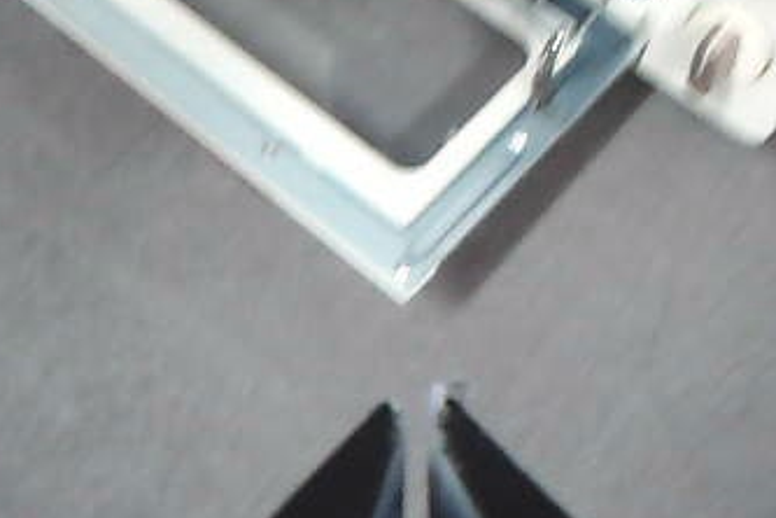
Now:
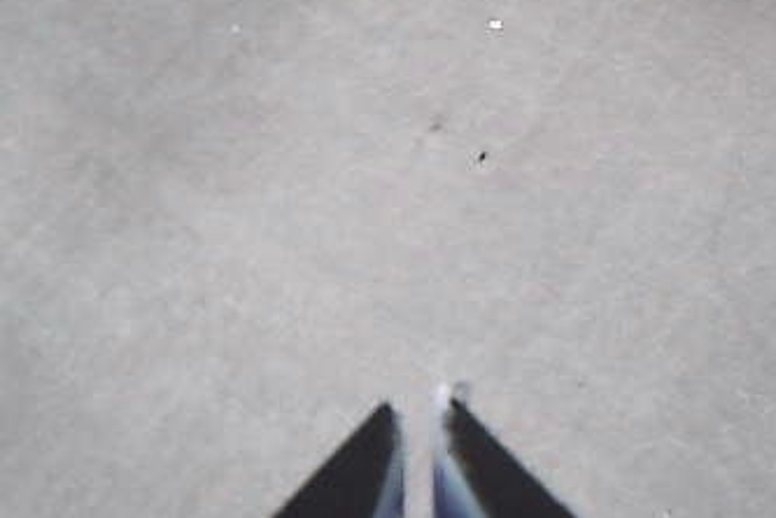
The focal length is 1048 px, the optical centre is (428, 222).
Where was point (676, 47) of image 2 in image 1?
[618, 172]
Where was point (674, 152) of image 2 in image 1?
[613, 271]
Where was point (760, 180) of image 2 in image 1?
[692, 303]
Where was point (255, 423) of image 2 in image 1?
[193, 517]
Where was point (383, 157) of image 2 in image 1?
[336, 257]
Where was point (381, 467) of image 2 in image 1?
on the gripper
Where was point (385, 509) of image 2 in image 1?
on the gripper
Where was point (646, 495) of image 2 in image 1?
out of view
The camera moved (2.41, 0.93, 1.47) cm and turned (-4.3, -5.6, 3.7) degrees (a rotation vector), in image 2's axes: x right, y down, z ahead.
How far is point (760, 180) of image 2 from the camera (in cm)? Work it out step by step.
In image 1: (692, 303)
Lens distortion: small
With the camera's turn undone = (692, 303) rotated by (4.3, 5.6, -3.7) degrees = (806, 204)
Parallax in x = 806 - 760 = 46 px
Pixels from centre = 806 - 428 = 378 px
Depth = (focal length * move right - pixels from centre * move ahead) / parallax = (1048 * 2.41 - 378 * 1.47) / 46 = (2525.68 - 555.66) / 46 = 1970.02 / 46 = 42.8 cm
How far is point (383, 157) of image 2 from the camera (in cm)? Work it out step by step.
In image 1: (336, 257)
Lens distortion: small
With the camera's turn undone = (336, 257) rotated by (4.3, 5.6, -3.7) degrees = (439, 181)
Parallax in x = 439 - 383 = 56 px
Pixels from centre = 439 - 428 = 11 px
Depth = (focal length * move right - pixels from centre * move ahead) / parallax = (1048 * 2.41 - 11 * 1.47) / 56 = (2525.68 - 16.17) / 56 = 2509.51 / 56 = 44.8 cm
